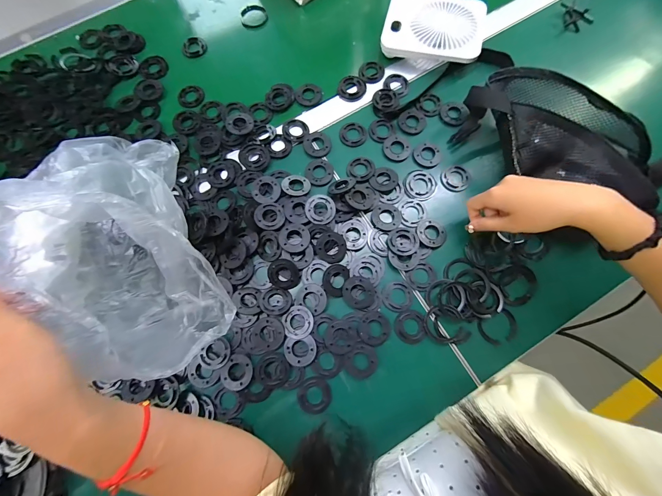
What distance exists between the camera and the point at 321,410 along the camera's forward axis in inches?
14.65

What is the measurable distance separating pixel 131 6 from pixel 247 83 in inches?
11.04

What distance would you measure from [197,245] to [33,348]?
0.752ft

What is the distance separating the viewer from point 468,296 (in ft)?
1.276

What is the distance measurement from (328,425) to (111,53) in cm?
71.4

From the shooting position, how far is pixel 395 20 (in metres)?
0.488

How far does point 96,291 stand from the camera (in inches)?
14.33

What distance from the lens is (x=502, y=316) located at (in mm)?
392

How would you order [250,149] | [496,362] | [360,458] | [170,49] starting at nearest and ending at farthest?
[360,458]
[496,362]
[250,149]
[170,49]

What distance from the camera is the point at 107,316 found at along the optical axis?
1.093ft

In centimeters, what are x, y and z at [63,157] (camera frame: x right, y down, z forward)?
(-25.8, -8.7, 27.4)

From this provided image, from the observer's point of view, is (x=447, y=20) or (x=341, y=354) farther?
(x=447, y=20)

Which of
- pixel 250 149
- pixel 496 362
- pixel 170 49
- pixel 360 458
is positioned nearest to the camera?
pixel 360 458

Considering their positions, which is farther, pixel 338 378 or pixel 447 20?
pixel 447 20

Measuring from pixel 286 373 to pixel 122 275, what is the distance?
0.251 m

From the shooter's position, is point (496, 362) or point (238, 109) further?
point (238, 109)

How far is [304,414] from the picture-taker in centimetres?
37.1

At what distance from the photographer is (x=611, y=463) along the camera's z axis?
21.1cm

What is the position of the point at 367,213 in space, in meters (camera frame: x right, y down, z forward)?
(0.057, -0.052, 0.439)

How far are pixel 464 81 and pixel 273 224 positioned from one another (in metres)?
0.409

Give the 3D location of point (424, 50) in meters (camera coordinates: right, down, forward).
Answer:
(0.153, -0.324, 0.467)

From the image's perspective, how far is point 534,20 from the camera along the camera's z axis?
54.7 cm

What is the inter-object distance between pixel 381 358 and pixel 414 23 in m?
0.550
